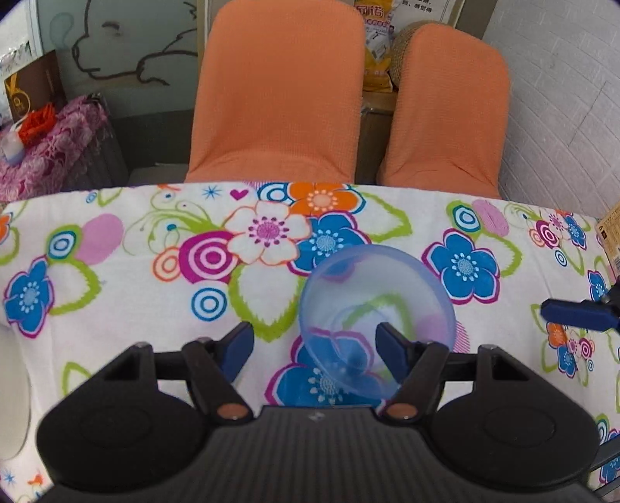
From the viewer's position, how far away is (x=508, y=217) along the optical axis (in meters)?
0.31

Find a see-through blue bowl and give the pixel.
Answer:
(377, 306)

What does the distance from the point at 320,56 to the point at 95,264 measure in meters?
0.55

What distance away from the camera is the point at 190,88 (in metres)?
0.97

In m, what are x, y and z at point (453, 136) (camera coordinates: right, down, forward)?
(0.361, -0.327, 0.673)

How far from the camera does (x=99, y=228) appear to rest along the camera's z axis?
21.1 centimetres

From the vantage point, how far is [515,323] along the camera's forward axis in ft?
0.73

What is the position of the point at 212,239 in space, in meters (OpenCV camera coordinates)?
(-0.088, -0.015, 0.225)

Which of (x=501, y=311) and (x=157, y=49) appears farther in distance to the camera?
(x=157, y=49)

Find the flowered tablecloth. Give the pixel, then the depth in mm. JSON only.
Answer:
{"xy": [127, 310], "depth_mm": 179}

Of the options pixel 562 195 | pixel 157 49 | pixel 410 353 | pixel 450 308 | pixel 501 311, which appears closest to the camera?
pixel 410 353

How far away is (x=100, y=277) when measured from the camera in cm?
18.8

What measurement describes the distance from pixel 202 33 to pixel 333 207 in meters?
0.99

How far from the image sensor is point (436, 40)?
19.89 inches

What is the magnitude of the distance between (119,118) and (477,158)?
145.0 cm

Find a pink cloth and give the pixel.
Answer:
(50, 155)

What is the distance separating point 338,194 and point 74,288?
261mm

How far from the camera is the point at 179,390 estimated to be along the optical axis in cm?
15.4

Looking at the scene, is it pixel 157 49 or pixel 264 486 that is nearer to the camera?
pixel 264 486

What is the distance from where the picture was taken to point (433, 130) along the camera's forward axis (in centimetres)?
65.6
